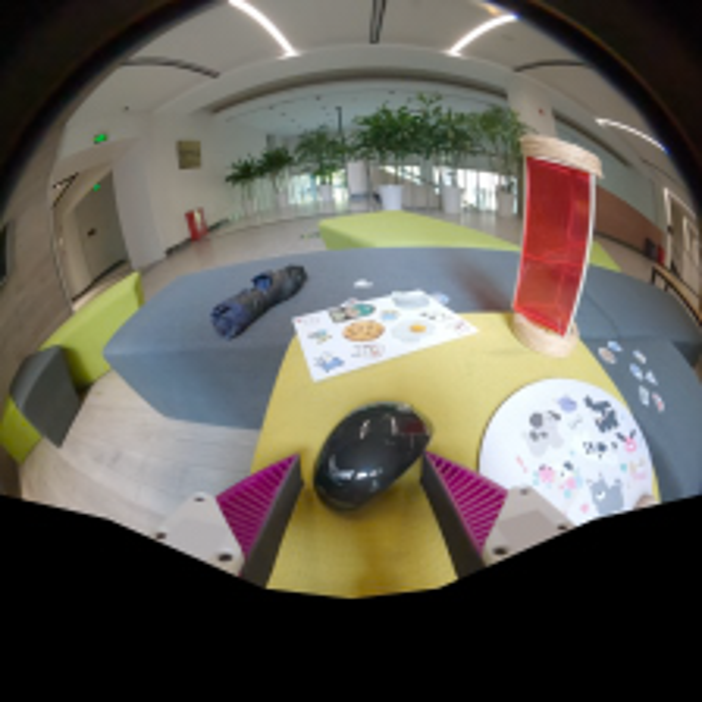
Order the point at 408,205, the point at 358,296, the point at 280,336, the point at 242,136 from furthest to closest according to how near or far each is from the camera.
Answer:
1. the point at 242,136
2. the point at 408,205
3. the point at 358,296
4. the point at 280,336

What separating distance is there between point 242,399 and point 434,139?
12.935ft

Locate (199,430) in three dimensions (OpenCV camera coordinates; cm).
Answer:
(-48.5, 25.6, 74.9)

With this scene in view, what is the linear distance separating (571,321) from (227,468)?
0.804 m

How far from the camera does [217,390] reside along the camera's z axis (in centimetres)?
57.5

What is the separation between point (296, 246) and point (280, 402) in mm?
2600

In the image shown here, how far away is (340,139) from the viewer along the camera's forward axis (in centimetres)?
505.4

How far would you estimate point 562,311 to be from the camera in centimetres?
24.5

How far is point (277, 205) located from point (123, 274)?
3.687 m

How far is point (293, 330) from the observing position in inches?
17.97

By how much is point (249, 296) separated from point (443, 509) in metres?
0.466

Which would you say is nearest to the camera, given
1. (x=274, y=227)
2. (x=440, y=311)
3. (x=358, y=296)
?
(x=440, y=311)

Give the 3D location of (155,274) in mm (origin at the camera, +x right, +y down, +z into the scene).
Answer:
(-2655, -1030, 2888)

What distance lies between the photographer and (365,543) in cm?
14.6

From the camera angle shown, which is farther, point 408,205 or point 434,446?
point 408,205

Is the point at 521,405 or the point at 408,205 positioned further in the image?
the point at 408,205

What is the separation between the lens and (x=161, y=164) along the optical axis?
2.865 meters

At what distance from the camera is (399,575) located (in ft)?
0.408

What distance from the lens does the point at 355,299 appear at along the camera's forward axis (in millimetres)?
514

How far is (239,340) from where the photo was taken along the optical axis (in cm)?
46.1

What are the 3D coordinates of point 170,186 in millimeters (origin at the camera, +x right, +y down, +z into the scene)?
(-3152, -2858, 3294)

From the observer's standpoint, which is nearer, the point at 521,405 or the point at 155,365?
the point at 521,405

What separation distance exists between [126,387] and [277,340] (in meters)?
1.084
